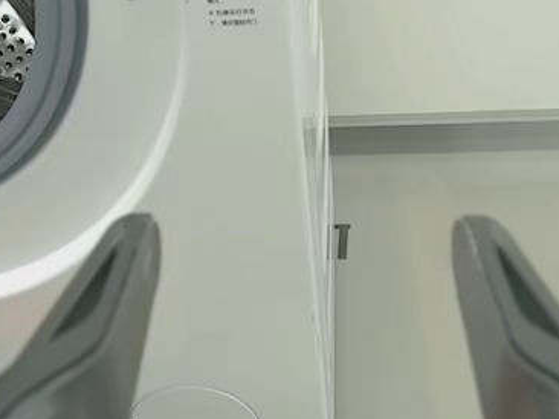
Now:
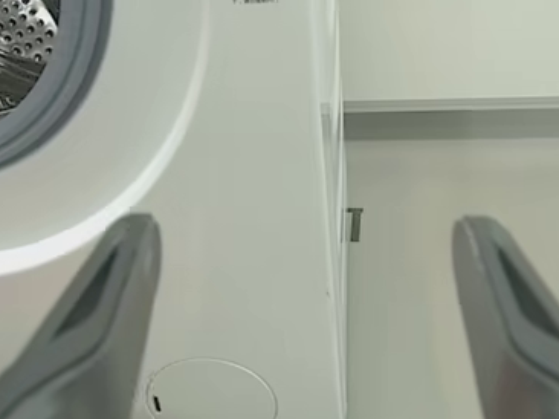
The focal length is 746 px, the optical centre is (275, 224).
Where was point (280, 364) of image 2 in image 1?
[265, 390]
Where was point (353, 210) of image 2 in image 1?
[340, 226]
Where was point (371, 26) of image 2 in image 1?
[357, 41]
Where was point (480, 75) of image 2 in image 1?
[466, 89]
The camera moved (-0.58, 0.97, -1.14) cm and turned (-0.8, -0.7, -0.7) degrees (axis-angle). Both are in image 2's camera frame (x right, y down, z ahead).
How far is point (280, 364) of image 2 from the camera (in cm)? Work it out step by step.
In image 1: (265, 390)
Lens distortion: small
Without the rotation = (265, 390) rotated by (0.8, 0.7, 0.7) degrees = (272, 379)
Disparity in y = 379 - 364 = 15 px
Pixels from centre = 379 - 224 = 155 px
Depth = (focal length * move down - pixels from centre * move ahead) / disparity = (746 * 0.97 - 155 * (-1.14)) / 15 = (723.62 - (-176.7)) / 15 = 900.32 / 15 = 60.0 cm
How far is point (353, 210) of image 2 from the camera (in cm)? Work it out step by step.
In image 1: (340, 226)
Lens distortion: small
Without the rotation = (340, 226) rotated by (0.8, 0.7, 0.7) degrees = (349, 216)
Disparity in y = 216 - 210 = 6 px, too small to triangulate
Depth ≈ 105.2 cm
